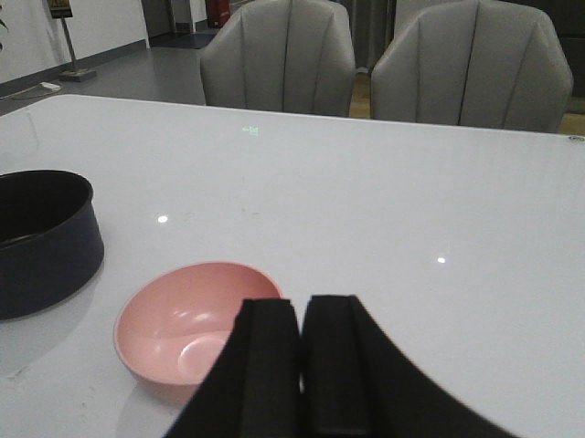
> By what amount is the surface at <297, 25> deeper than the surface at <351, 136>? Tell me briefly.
The surface at <297, 25> is farther from the camera than the surface at <351, 136> by 53.8 cm.
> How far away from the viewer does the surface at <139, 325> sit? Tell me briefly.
Looking through the camera, the surface at <139, 325> is about 37.8 cm away.
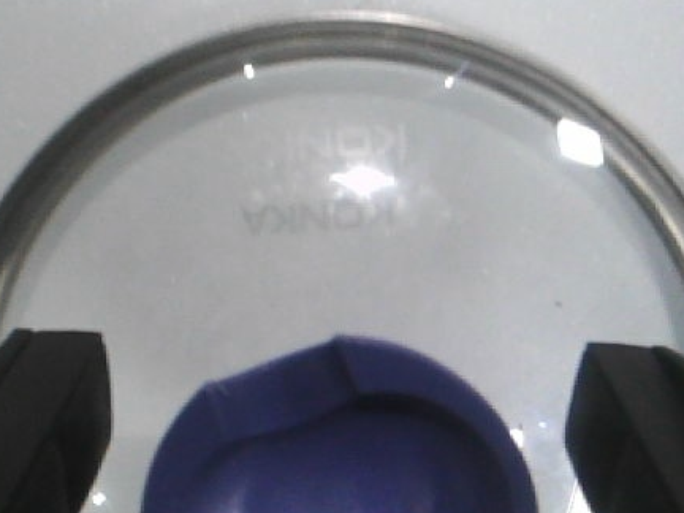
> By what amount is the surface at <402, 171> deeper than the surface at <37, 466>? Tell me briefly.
The surface at <402, 171> is farther from the camera than the surface at <37, 466> by 9.3 cm.
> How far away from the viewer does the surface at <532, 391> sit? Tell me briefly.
Looking through the camera, the surface at <532, 391> is about 17.9 cm away.
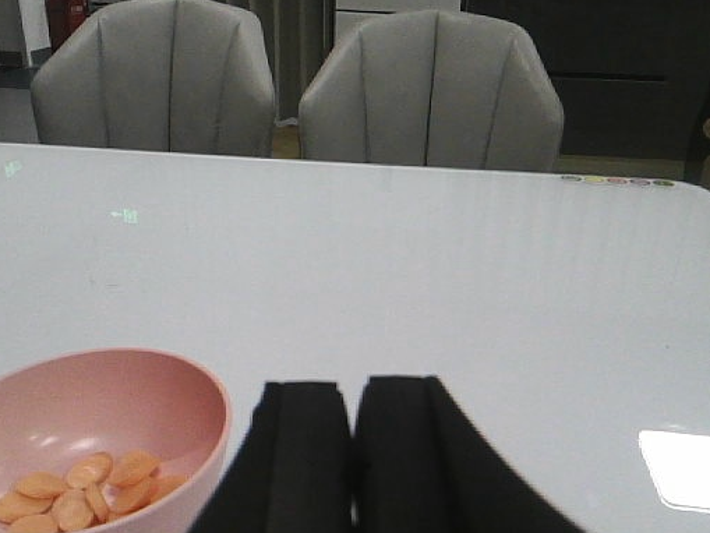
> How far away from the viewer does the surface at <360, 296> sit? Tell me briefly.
Looking through the camera, the surface at <360, 296> is about 57.1 cm away.
